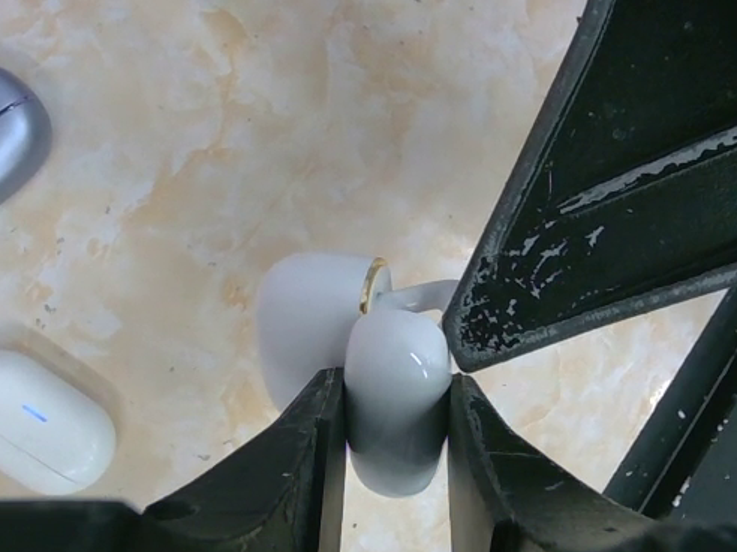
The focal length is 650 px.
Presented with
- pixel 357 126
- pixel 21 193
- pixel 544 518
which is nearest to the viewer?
pixel 544 518

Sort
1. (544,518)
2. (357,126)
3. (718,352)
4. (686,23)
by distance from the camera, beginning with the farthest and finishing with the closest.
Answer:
(718,352)
(357,126)
(686,23)
(544,518)

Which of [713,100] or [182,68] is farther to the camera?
[182,68]

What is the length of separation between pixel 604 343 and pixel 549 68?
13.9 centimetres

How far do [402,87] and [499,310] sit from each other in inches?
7.77

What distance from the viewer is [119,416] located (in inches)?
10.73

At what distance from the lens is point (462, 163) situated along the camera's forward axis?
0.308 metres

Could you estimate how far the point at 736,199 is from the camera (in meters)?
0.116

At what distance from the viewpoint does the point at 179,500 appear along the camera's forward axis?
7.8 centimetres

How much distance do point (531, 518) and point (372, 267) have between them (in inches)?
3.30

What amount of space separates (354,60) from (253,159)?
0.064 m

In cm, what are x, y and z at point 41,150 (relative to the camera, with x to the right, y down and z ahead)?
(-12.5, -4.8, 25.4)

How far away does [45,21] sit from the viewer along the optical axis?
0.883ft

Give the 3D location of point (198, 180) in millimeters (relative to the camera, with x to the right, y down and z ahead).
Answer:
(-72, -41, 281)

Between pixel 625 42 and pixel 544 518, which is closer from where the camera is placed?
pixel 544 518

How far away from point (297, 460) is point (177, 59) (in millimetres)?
233

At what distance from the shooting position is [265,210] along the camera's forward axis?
0.287 metres

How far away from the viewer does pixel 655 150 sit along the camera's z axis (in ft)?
0.390

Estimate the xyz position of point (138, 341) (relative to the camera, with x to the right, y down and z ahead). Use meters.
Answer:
(-0.097, 0.028, 0.275)

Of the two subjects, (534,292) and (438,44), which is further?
(438,44)

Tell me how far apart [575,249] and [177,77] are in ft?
0.697

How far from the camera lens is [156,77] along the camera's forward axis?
0.278m

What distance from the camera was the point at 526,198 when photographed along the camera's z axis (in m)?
0.125
